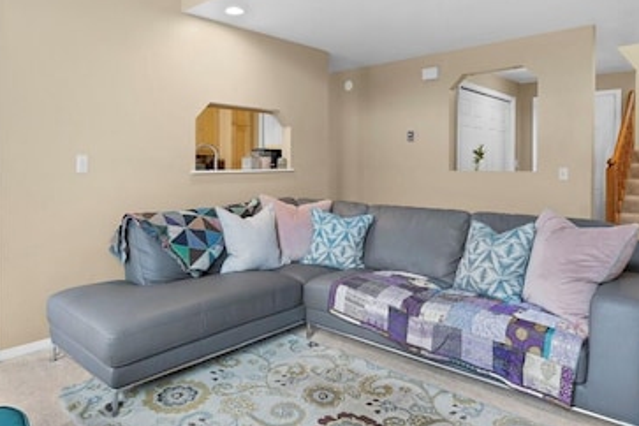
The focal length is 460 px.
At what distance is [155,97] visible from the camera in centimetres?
330

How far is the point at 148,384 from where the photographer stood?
7.92 ft

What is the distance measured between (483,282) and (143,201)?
2.35m

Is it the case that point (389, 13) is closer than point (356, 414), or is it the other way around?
point (356, 414)

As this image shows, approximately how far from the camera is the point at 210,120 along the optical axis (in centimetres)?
648

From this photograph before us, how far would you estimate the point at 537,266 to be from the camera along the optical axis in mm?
2424

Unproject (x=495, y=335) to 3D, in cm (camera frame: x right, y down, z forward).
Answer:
(81, 56, 223)

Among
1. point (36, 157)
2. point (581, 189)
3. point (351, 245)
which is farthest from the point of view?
point (581, 189)

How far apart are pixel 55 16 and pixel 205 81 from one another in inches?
46.8

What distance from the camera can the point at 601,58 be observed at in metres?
5.33

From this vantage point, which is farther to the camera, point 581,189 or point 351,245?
point 581,189

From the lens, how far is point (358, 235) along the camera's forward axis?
3311mm

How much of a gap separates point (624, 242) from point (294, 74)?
316 centimetres

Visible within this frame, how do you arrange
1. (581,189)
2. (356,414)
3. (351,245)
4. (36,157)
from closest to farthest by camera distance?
(356,414) < (36,157) < (351,245) < (581,189)

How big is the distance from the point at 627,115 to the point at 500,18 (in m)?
3.15

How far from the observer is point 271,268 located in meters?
3.18

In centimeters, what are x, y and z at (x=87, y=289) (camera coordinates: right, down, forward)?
(-133, 43, 257)

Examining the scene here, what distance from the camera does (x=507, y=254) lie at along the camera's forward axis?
8.51 ft

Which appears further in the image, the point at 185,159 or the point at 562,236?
the point at 185,159

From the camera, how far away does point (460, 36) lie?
4.29 meters

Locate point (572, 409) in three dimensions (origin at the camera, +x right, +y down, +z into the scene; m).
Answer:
(1.09, 0.84, 2.13)

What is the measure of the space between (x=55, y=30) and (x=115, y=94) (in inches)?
20.5

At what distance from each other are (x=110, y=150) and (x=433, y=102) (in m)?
3.41
